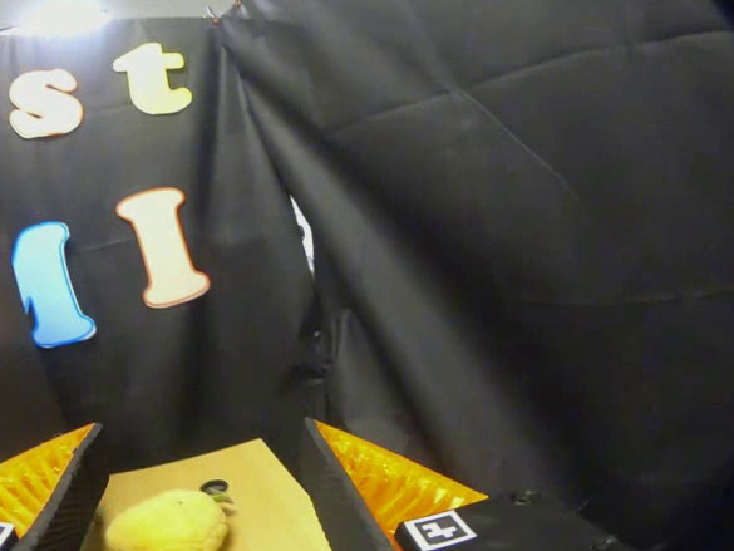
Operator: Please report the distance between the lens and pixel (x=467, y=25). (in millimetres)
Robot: 502 millimetres
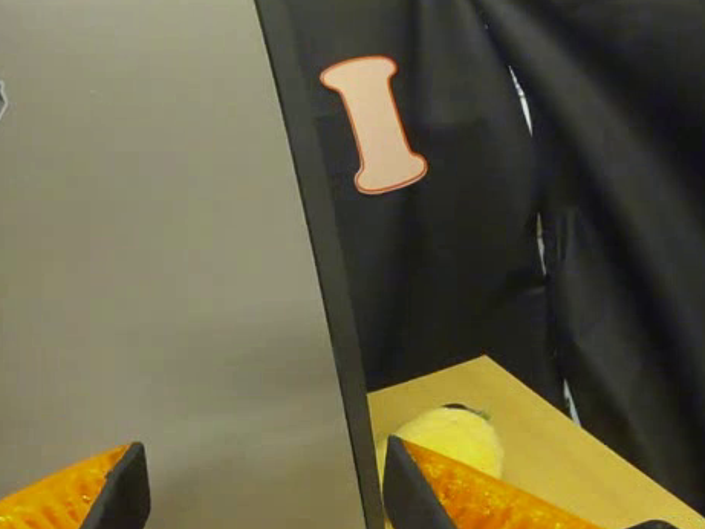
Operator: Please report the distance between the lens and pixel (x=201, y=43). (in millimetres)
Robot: 212 millimetres
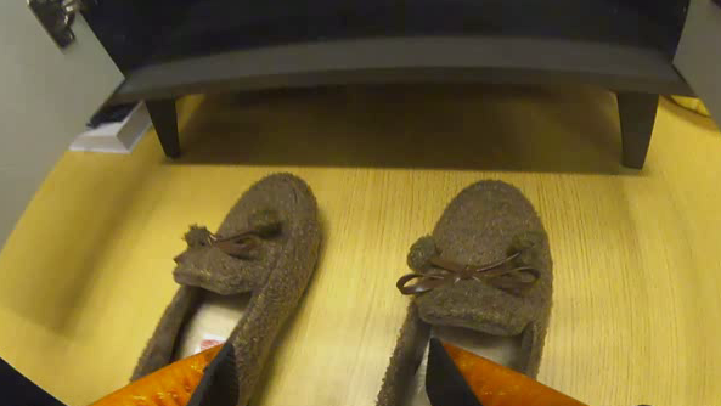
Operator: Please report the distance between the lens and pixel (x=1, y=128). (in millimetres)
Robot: 171 millimetres
